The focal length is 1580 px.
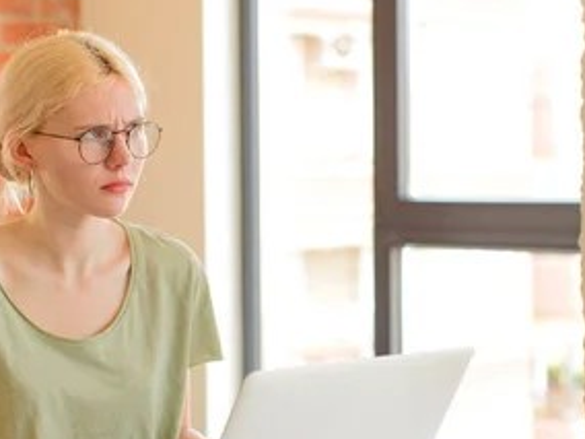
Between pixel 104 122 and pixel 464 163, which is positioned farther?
pixel 464 163

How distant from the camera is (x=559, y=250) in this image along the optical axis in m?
3.54

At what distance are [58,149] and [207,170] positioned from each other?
1.86 metres

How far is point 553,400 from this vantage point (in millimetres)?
4064

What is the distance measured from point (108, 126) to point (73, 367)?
1.17 feet

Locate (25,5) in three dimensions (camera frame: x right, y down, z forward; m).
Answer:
(-0.73, -0.58, 4.34)

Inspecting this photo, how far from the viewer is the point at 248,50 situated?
4190mm

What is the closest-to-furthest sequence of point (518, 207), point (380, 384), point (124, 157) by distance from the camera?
point (380, 384)
point (124, 157)
point (518, 207)

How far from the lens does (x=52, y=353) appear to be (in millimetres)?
2301

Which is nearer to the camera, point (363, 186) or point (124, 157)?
point (124, 157)

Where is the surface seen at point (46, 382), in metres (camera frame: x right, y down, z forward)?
(-0.35, 0.23, 2.29)

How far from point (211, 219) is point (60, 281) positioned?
1793mm

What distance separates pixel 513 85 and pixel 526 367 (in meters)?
0.78

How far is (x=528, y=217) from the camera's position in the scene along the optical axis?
361 centimetres

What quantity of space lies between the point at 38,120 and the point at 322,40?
199cm

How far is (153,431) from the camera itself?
2.38 metres

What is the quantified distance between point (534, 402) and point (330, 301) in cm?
61

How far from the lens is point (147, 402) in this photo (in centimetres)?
237

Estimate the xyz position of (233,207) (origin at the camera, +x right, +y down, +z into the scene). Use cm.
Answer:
(-16, -3, 420)

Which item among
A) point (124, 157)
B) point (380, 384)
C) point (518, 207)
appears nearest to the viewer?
point (380, 384)

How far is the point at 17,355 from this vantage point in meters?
2.27

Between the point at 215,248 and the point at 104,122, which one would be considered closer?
the point at 104,122

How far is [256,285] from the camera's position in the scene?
13.8 feet
